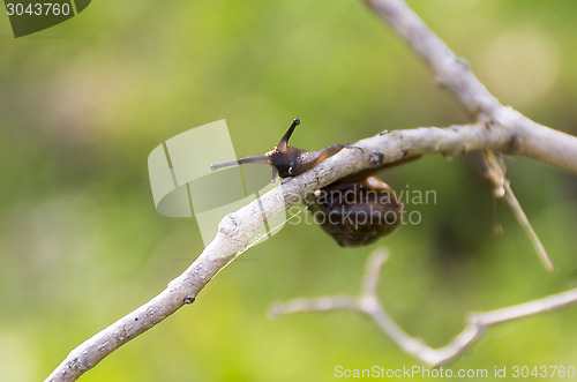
**Please tell me how long the bare twig at [512, 202] is.
A: 5.0 cm
B: 8.9 cm
C: 2.8 cm
D: 1.6 cm**
C

**What's the depth to the bare twig at [512, 202]?
A: 9.8 cm
B: 18.2 cm
C: 5.2 cm
D: 2.8 cm**
B

**Do you know how wide the bare twig at [512, 202] is?**
0.2 cm.

